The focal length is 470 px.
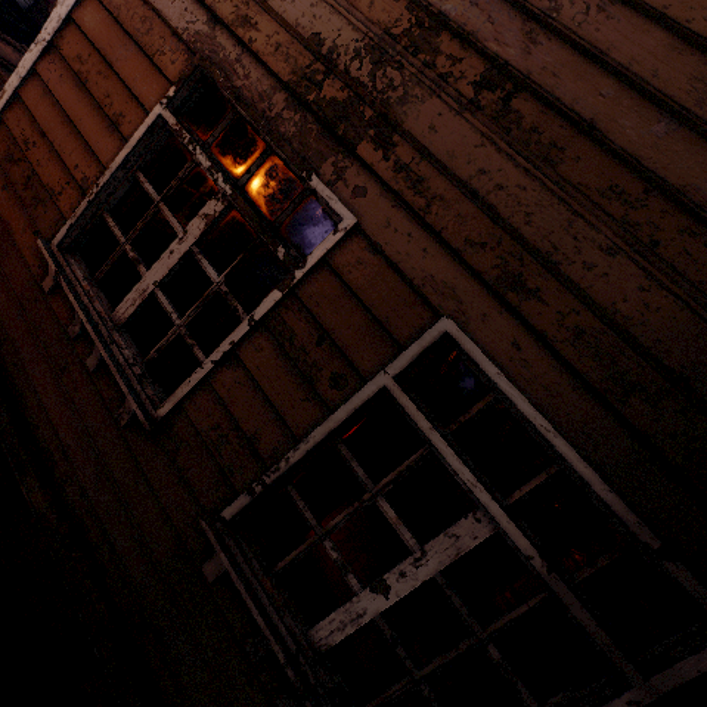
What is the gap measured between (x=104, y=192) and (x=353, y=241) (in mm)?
1661

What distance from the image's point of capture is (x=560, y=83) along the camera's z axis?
6.27 feet

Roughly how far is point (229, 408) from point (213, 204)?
3.61 ft

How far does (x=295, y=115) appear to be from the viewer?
2.31 meters

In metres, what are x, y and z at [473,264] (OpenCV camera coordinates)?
(0.48, -0.36, 1.97)

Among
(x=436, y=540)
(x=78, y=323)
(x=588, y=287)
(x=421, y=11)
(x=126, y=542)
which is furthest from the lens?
(x=78, y=323)

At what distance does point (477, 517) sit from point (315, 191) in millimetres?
1609

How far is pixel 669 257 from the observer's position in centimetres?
177

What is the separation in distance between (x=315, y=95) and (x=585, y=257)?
1.45m

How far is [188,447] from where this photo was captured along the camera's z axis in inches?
94.3

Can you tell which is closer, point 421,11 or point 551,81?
point 551,81

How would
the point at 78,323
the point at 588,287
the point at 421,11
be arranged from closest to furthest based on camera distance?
the point at 588,287, the point at 421,11, the point at 78,323

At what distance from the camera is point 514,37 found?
6.50 ft

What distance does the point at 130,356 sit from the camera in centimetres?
257

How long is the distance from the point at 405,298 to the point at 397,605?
155 inches

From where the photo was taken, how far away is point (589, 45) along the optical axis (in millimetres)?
1878

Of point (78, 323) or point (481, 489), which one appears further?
point (78, 323)

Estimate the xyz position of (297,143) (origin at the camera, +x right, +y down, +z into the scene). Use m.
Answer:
(-0.28, -1.03, 2.28)

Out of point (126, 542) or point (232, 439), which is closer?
point (232, 439)

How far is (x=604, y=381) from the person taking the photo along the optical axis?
1.80m

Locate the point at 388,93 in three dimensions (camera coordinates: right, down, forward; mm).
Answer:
(155, -1175, 2137)

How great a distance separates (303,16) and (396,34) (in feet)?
1.70

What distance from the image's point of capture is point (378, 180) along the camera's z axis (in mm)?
2148
